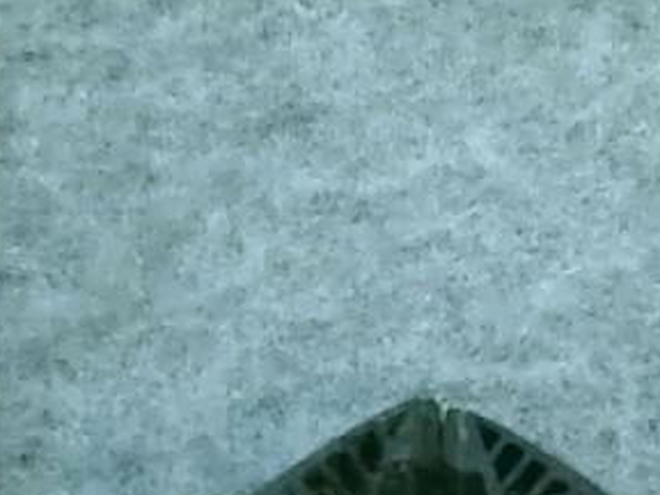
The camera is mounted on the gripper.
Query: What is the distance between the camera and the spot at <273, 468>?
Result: about 15.7 centimeters
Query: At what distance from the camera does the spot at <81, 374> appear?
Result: about 17.1 centimeters
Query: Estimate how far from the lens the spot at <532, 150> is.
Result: about 16.8 centimeters
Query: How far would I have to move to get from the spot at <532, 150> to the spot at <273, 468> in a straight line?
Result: about 6.5 centimeters
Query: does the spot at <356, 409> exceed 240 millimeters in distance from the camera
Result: no
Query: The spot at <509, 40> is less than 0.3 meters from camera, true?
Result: yes
